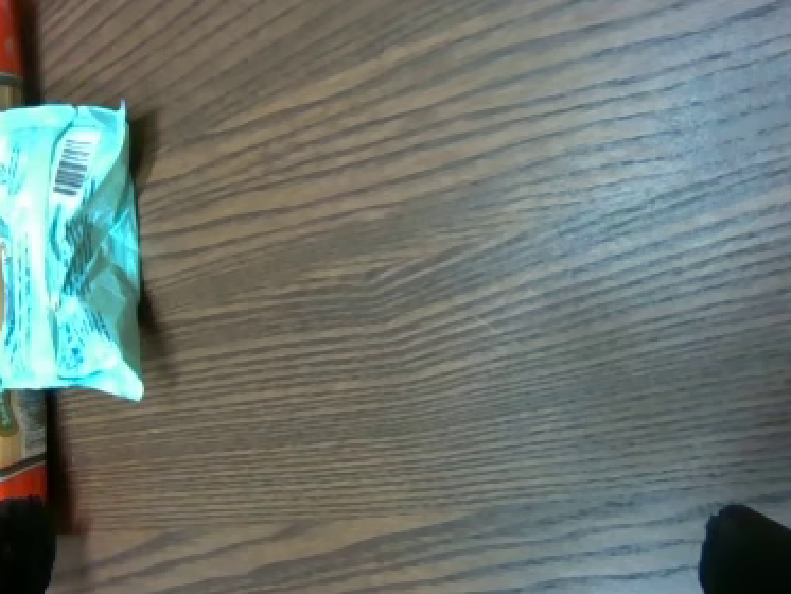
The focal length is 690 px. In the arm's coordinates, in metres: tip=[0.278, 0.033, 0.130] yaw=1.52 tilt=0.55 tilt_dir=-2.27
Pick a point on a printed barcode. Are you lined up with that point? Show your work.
Printed barcode: at (79, 143)
Spot straight below the gripper: (573, 354)
Offset right in the picture ≈ -0.197 m
Offset up in the picture ≈ 0.072 m
Picture right, in the arm's axes = (cos(yaw), sin(yaw)) = (cos(1.52), sin(1.52)) = (0.051, 0.999)
Picture up, in the arm's axes = (-sin(yaw), cos(yaw)) = (-0.999, 0.051)
Move = offset right · picture right + offset up · picture up = -0.197 · (0.051, 0.999) + 0.072 · (-0.999, 0.051) = (-0.082, -0.193) m
New position = tip + move = (0.278, 0.033) + (-0.082, -0.193) = (0.196, -0.160) m
Length of the move = √((-0.082)² + (-0.193)²) = 0.210 m
Lined up (within 0.02 m)? 0.210 ≥ 0.02, so no
